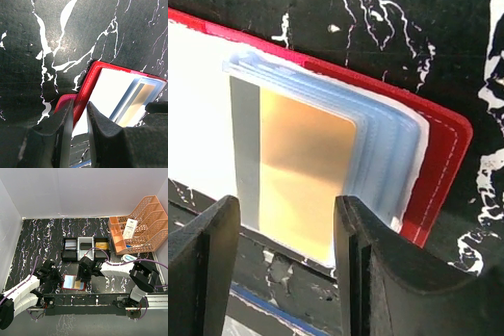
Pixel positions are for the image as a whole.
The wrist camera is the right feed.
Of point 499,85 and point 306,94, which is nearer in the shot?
point 499,85

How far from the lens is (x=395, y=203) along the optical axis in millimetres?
153

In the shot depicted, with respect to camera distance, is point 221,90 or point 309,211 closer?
point 221,90

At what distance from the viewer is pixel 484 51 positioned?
0.365 feet

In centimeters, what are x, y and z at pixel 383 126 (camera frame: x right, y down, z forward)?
(1.5, -1.4, 13.5)

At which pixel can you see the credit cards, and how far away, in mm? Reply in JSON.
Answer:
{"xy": [390, 148], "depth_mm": 138}

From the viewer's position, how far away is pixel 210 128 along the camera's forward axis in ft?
0.587

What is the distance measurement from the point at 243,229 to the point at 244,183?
0.177 ft

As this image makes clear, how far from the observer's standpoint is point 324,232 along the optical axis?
185 mm

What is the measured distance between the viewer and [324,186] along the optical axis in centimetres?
16.5

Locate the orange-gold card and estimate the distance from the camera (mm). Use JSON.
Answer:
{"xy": [299, 164], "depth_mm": 164}

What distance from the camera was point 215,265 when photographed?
0.354 feet

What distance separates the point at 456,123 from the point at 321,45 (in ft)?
0.163

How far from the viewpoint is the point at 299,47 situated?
13.8 cm

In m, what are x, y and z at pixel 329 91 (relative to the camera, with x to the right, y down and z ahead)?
(-0.002, -0.026, 0.138)

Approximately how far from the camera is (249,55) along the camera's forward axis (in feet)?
0.481

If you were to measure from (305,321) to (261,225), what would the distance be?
0.101 meters

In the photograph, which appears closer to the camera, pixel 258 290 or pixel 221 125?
pixel 221 125

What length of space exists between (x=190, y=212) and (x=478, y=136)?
0.196 m
